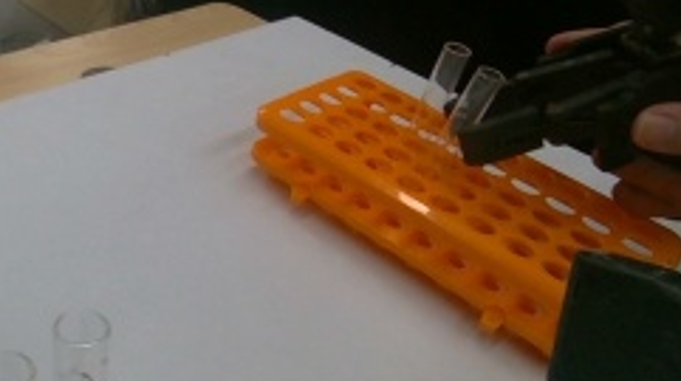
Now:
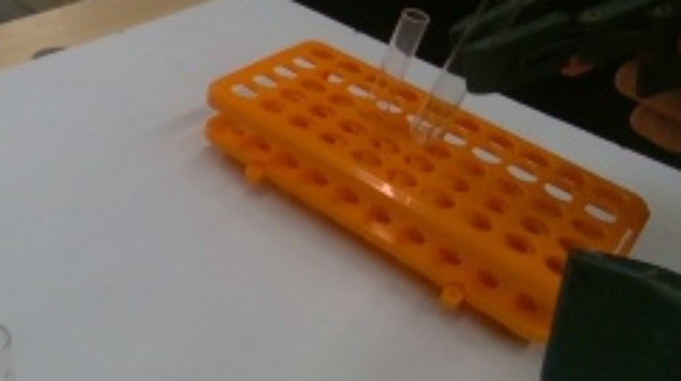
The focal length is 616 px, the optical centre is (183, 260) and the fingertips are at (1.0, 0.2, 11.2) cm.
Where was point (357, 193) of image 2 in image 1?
[399, 217]
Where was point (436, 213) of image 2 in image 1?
[477, 238]
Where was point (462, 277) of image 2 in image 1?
[501, 303]
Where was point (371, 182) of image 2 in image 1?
[414, 206]
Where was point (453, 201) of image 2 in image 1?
[494, 228]
